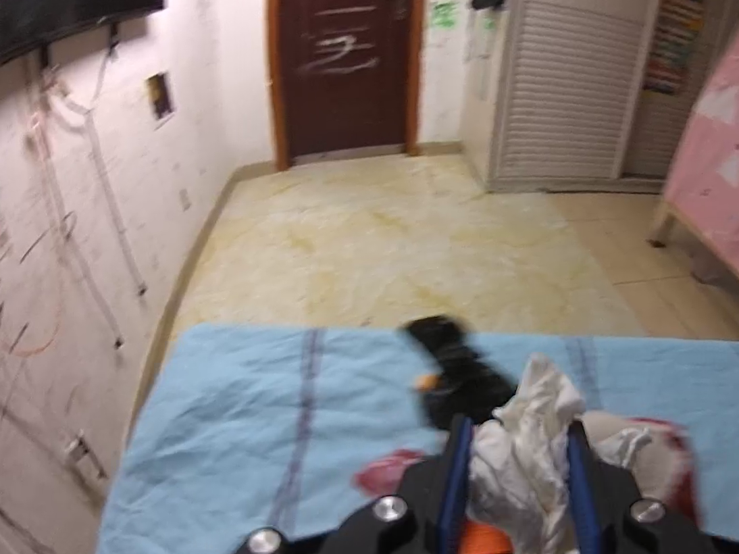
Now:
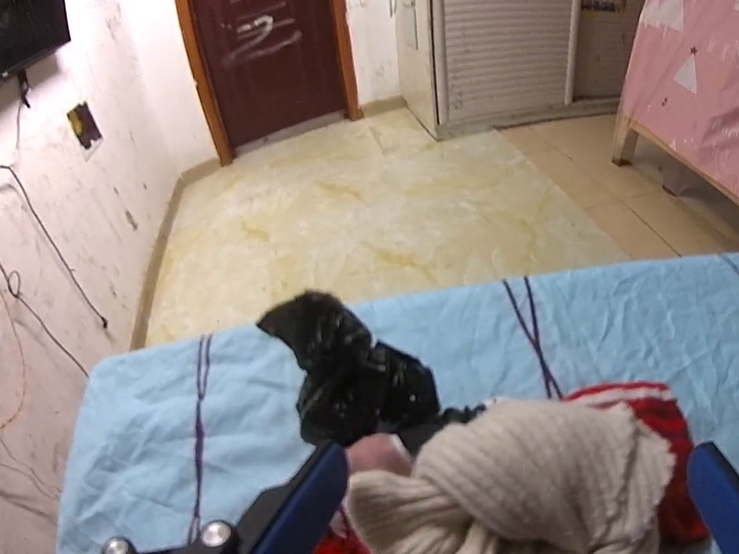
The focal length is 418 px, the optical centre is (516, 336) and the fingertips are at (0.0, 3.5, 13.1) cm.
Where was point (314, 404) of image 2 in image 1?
[441, 399]
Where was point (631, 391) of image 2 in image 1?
[660, 426]
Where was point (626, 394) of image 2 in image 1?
[657, 427]
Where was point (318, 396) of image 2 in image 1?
[446, 394]
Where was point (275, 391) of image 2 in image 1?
[382, 385]
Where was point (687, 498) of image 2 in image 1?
[687, 505]
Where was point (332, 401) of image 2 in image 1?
[453, 400]
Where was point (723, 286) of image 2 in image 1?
[734, 366]
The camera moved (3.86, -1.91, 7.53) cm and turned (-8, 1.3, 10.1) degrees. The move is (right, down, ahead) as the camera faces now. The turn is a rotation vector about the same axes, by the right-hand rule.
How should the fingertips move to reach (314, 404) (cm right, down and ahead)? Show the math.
Match in image 1: (441, 399)
Lens distortion: too large to triangulate
Depth: about 14.7 cm
Right of the camera: about -7.9 cm
Down from the camera: about 2.7 cm
Offset = (right, down, depth) - fingertips = (-7.9, 2.7, 14.7) - (0.0, 3.5, 13.1) = (-7.9, -0.8, 1.6) cm
Between the fingers? no
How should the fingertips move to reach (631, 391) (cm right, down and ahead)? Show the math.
Match in image 1: (660, 426)
Lens distortion: too large to triangulate
Depth: about 17.2 cm
Right of the camera: about 4.9 cm
Down from the camera: about 2.4 cm
Offset = (right, down, depth) - fingertips = (4.9, 2.4, 17.2) - (0.0, 3.5, 13.1) = (4.9, -1.1, 4.1) cm
Between the fingers? no
